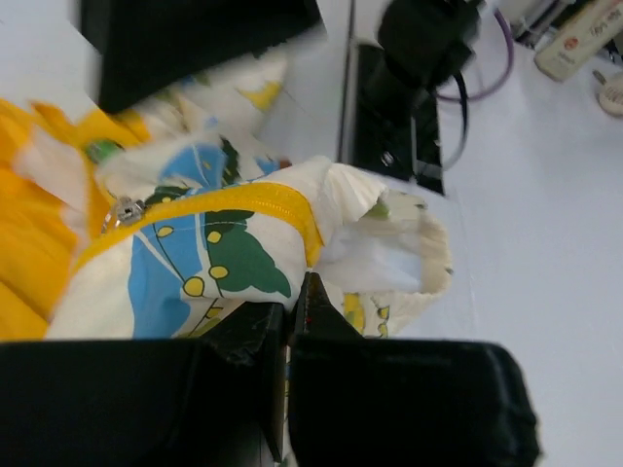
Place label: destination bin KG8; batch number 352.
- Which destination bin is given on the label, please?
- Bin KG8.
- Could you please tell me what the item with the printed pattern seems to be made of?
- It seems to be made of fabric.
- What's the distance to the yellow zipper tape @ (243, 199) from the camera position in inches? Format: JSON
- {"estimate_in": 4.8}
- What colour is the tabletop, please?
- The tabletop is a pale whitish grey.
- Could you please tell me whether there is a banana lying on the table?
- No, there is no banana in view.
